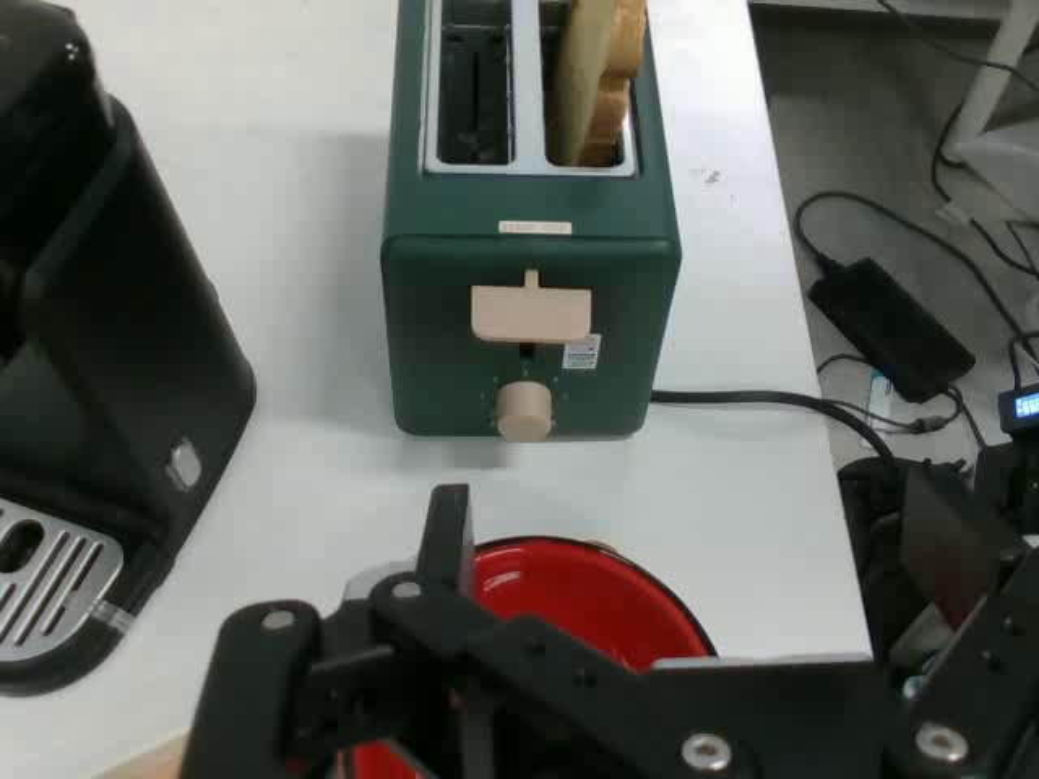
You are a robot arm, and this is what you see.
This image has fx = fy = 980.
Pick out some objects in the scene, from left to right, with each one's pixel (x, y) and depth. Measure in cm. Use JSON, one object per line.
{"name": "black coffee machine", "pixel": [127, 390], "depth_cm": 40.8}
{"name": "green toaster", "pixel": [528, 297], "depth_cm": 40.3}
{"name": "bread slice", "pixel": [601, 51], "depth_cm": 42.9}
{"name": "red bowl", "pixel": [601, 599], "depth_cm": 44.4}
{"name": "black power adapter", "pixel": [882, 322], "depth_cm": 129.1}

